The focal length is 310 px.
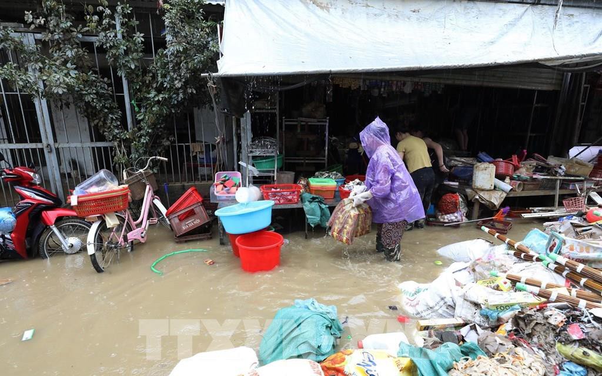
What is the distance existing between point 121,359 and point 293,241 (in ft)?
9.18

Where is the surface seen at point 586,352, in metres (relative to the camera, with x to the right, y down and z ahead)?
(1.87, 1.07, 2.03)

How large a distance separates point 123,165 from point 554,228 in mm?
6789

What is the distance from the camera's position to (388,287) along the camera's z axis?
3656mm

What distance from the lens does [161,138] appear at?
18.9 ft

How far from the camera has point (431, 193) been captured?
219 inches

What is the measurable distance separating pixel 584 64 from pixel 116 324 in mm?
8170

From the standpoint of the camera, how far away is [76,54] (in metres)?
5.14

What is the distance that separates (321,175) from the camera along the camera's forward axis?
18.8ft

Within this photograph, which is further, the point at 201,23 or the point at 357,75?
the point at 201,23

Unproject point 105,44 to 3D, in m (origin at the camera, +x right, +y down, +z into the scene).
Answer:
(-3.30, -2.42, 5.23)

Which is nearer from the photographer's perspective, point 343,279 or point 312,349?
point 312,349

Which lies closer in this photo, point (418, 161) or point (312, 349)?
point (312, 349)

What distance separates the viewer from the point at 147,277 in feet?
12.8

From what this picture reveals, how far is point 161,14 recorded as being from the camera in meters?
5.61

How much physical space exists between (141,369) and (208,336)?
578mm

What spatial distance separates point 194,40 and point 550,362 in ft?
19.7

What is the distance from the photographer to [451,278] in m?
3.17

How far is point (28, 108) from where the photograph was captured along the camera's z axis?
6945mm

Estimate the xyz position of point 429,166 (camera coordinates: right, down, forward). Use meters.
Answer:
(2.17, -0.36, 5.24)

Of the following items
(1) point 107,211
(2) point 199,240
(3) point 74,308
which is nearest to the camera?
(3) point 74,308

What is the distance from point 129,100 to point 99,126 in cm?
69

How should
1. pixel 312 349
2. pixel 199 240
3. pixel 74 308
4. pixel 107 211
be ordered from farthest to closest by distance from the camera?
1. pixel 199 240
2. pixel 107 211
3. pixel 74 308
4. pixel 312 349
